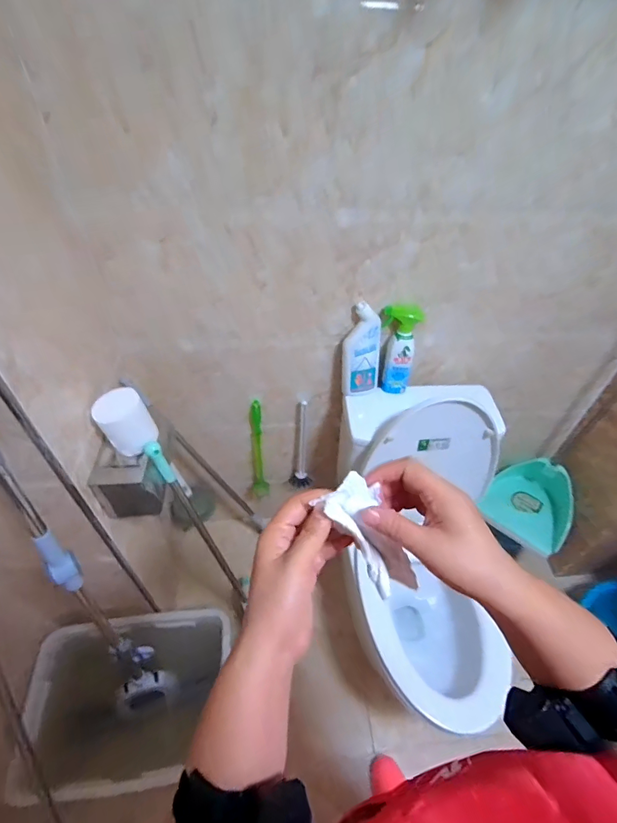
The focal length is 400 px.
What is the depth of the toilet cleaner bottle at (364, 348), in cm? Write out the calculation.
Edges: (363, 301), (358, 394)
Physical span across the view ≈ 22.2 cm
Span in pixels = √((363 − 358)² + (394 − 301)²) = 93 px
Distance from the camera = focal length × physical span / span in pixels = 400 × 22.2 / 93 = 95.5 cm
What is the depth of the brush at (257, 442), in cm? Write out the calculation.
Edges: (257, 399), (260, 498)
Physical span across the view ≈ 30.3 cm
Span in pixels = √((260 − 257)² + (498 − 399)²) = 99 px
Distance from the camera = focal length × physical span / span in pixels = 400 × 30.3 / 99 = 122.4 cm
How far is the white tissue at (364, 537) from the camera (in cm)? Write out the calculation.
Edges: (338, 486), (416, 590)
Physical span across the view ≈ 11.5 cm
Span in pixels = √((416 − 338)² + (590 − 486)²) = 130 px
Distance from the camera = focal length × physical span / span in pixels = 400 × 11.5 / 130 = 35.4 cm
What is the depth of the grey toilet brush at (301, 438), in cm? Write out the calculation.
Edges: (300, 399), (299, 488)
Physical span across the view ≈ 27.4 cm
Span in pixels = √((300 − 299)² + (488 − 399)²) = 89 px
Distance from the camera = focal length × physical span / span in pixels = 400 × 27.4 / 89 = 123.1 cm
